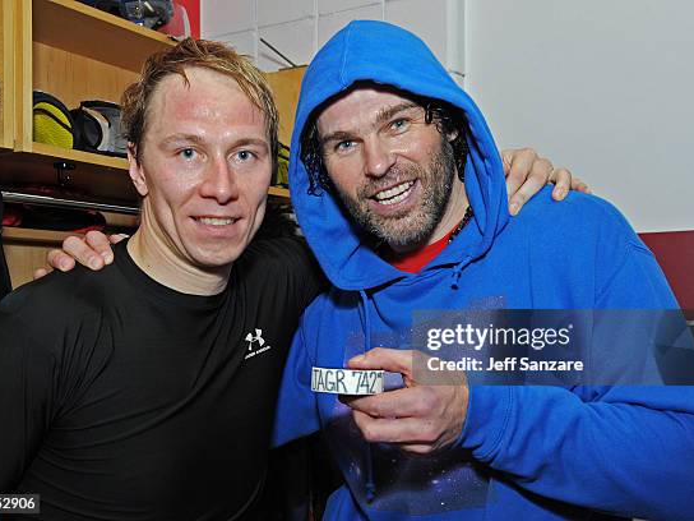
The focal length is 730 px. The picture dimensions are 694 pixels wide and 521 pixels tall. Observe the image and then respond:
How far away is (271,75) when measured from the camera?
2.37 meters

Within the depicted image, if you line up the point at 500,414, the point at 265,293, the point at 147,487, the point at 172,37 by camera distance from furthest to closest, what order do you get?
1. the point at 172,37
2. the point at 265,293
3. the point at 147,487
4. the point at 500,414

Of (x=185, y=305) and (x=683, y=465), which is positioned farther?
(x=185, y=305)

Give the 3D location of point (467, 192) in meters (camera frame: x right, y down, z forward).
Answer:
(0.21, -0.12, 1.25)

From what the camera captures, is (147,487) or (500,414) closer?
(500,414)

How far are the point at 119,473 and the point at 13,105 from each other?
81 cm

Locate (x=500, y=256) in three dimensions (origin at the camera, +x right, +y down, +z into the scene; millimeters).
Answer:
(241, -7, 1143)

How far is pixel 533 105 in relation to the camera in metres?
2.00

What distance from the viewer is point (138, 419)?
1096 millimetres

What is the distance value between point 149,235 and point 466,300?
52 centimetres

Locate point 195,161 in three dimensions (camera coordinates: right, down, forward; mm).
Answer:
(-240, -157, 1157)

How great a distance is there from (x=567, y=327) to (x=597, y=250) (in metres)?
0.12

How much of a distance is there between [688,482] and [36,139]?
4.46 feet

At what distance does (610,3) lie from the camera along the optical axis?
1894 millimetres

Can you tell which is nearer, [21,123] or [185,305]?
[185,305]

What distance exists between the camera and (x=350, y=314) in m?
1.29

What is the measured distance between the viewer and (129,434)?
1087 mm

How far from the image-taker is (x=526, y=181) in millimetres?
1205

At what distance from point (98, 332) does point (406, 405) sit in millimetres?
516

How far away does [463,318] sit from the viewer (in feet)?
3.76

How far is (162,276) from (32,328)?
0.22m

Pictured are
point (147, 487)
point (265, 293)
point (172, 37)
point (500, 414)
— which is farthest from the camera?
point (172, 37)

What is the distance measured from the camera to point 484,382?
1096 mm
